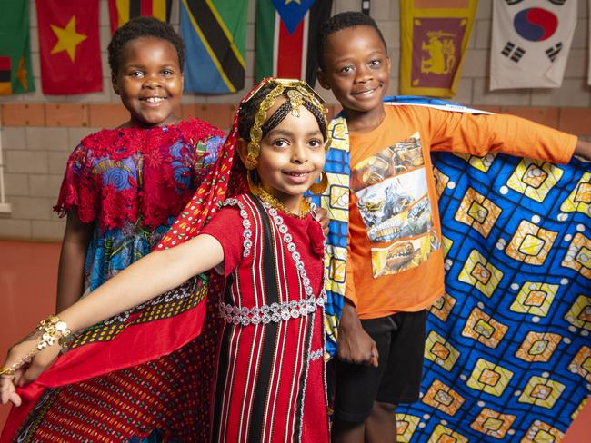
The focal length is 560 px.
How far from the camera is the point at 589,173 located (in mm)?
1849

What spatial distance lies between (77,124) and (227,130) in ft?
5.37

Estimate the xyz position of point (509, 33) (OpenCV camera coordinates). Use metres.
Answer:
(1.70, -1.50, 4.46)

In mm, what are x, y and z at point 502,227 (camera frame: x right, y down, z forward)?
(729, 21, 1980)

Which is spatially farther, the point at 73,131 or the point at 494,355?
the point at 73,131

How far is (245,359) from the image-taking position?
4.40ft

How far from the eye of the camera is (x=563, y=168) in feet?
6.15

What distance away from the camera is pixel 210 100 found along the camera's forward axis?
17.5 ft

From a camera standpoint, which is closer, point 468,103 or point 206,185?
point 206,185

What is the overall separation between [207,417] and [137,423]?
0.68 ft

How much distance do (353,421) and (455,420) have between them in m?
0.59

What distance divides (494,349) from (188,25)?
4108 millimetres

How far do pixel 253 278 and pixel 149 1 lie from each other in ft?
15.0

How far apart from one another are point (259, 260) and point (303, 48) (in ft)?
12.7

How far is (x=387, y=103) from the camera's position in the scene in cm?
184

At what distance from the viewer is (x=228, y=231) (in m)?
1.25

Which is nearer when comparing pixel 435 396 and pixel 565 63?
pixel 435 396

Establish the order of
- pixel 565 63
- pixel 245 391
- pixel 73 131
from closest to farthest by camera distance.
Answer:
pixel 245 391 < pixel 565 63 < pixel 73 131

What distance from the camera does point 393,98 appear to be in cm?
189

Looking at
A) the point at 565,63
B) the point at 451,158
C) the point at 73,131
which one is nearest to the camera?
the point at 451,158

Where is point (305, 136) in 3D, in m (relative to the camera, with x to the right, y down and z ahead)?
(0.03, -0.20, 1.34)

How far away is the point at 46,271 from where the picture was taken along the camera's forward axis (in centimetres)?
496

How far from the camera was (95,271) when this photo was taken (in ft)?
5.44
